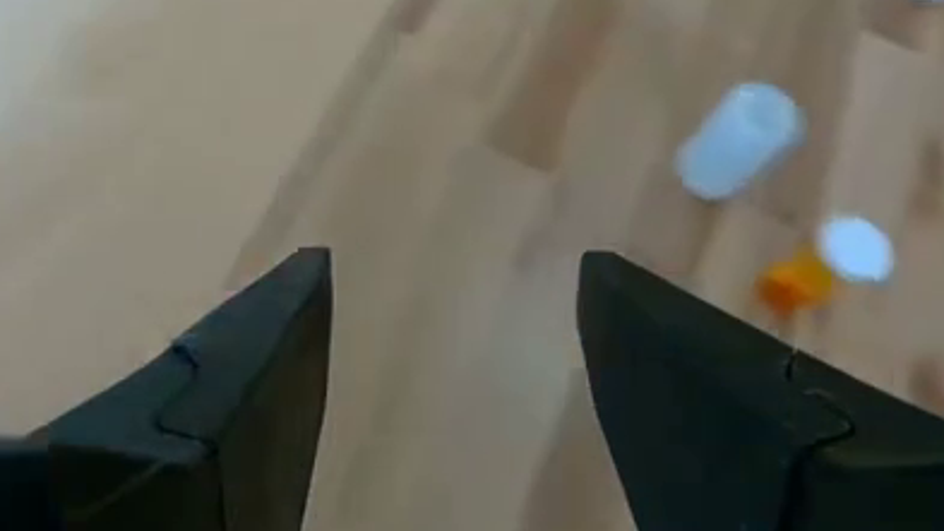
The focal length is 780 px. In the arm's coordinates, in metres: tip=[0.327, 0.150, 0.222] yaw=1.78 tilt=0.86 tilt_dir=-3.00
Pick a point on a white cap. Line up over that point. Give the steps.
White cap: pixel (856, 251)
Spot straight below the gripper: (381, 484)
Error right in the picture ≈ 0.189 m
Error up in the picture ≈ 0.082 m
Picture right, in the arm's axes = (cos(yaw), sin(yaw)) = (cos(1.78), sin(1.78)) = (-0.208, 0.978)
Picture up, in the arm's axes = (-sin(yaw), cos(yaw)) = (-0.978, -0.208)
Move = error right × picture right + error up × picture up = 0.189 × (-0.208, 0.978) + 0.082 × (-0.978, -0.208) = (-0.120, 0.168) m
Target = tip + move = (0.327, 0.150) + (-0.120, 0.168) = (0.207, 0.318) m
Length of the move = √((-0.120)² + 0.168²) = 0.206 m
Lined up to begin with (within 0.02 m)? 0.206 ≥ 0.02, so no
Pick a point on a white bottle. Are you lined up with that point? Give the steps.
White bottle: pixel (743, 138)
Spot straight below the gripper: (381, 484)
Error right in the picture ≈ 0.156 m
Error up in the picture ≈ 0.137 m
Picture right, in the arm's axes = (cos(yaw), sin(yaw)) = (cos(1.78), sin(1.78)) = (-0.208, 0.978)
Picture up, in the arm's axes = (-sin(yaw), cos(yaw)) = (-0.978, -0.208)
Move = error right × picture right + error up × picture up = 0.156 × (-0.208, 0.978) + 0.137 × (-0.978, -0.208) = (-0.166, 0.124) m
Target = tip + move = (0.327, 0.150) + (-0.166, 0.124) = (0.161, 0.274) m
Length of the move = √((-0.166)² + 0.124²) = 0.207 m
Lined up (within 0.02 m)? 0.207 ≥ 0.02, so no
